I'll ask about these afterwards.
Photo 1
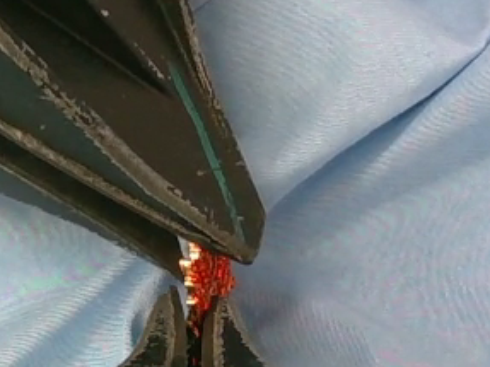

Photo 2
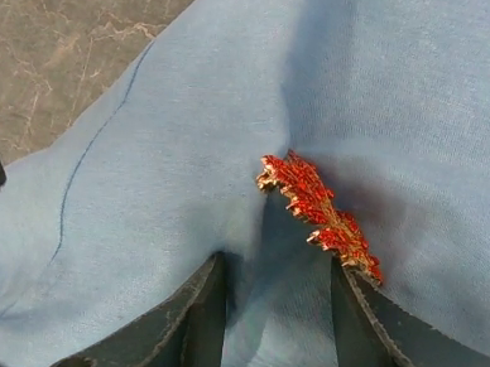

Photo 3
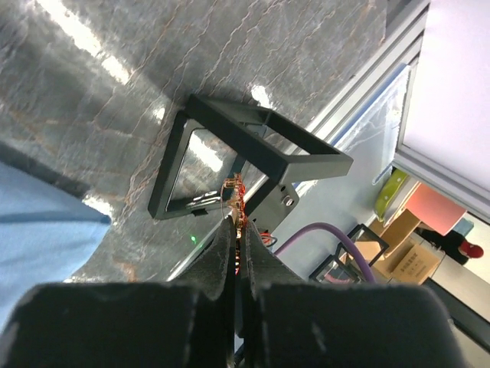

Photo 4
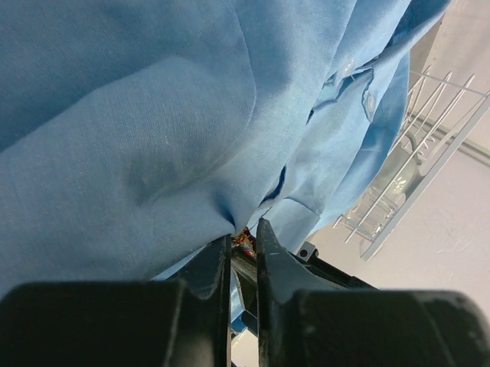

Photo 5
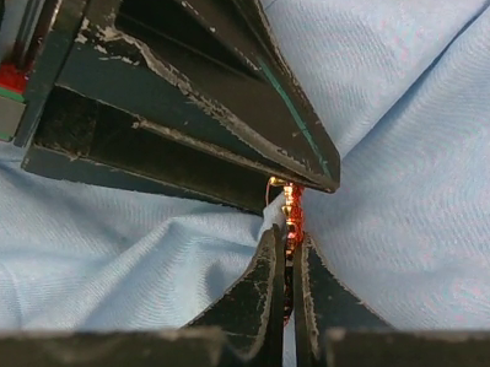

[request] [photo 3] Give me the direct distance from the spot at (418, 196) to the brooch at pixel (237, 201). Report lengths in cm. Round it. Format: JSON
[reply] {"value_cm": 57}
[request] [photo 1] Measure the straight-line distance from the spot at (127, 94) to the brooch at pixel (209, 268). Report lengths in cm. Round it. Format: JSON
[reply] {"value_cm": 4}
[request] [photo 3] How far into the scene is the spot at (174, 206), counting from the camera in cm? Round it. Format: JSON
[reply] {"value_cm": 19}
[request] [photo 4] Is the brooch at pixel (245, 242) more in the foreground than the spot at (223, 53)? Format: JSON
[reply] {"value": false}
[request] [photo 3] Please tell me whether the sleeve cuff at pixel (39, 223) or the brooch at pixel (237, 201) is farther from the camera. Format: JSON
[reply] {"value": "brooch"}
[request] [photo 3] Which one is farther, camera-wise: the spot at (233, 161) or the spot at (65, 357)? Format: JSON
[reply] {"value": "spot at (233, 161)"}
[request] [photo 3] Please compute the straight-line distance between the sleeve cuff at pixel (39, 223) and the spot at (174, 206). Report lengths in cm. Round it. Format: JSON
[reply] {"value_cm": 8}
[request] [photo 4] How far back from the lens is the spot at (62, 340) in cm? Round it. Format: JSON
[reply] {"value_cm": 3}
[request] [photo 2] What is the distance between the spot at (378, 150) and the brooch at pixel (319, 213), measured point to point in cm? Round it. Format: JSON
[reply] {"value_cm": 3}
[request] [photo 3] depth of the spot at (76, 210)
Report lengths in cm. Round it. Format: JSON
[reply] {"value_cm": 13}
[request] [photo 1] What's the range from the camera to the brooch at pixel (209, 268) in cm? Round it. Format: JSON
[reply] {"value_cm": 15}
